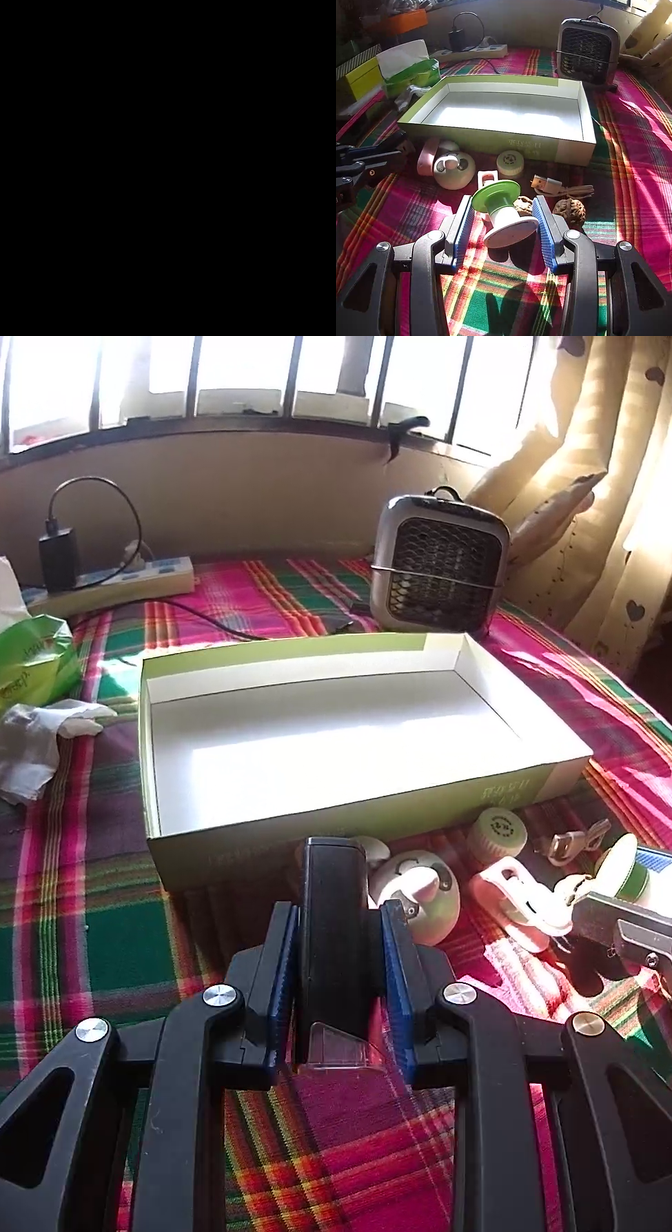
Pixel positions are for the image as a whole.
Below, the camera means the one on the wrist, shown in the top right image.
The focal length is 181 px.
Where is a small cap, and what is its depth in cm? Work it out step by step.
Location: (509, 162)
Edges: (496, 164), (523, 164)
Span in the image = 523 - 496 = 27 px
Physical span ≈ 2.6 cm
Depth = focal length × physical span / span in the image = 181 × 2.6 / 27 = 17.4 cm
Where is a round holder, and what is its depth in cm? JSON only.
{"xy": [454, 169], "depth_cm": 17.5}
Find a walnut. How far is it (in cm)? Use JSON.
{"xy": [569, 210], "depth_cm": 12.9}
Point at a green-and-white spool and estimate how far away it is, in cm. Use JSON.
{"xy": [504, 212], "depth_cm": 9.8}
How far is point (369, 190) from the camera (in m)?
0.18
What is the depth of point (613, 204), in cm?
15.0
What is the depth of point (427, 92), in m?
0.26
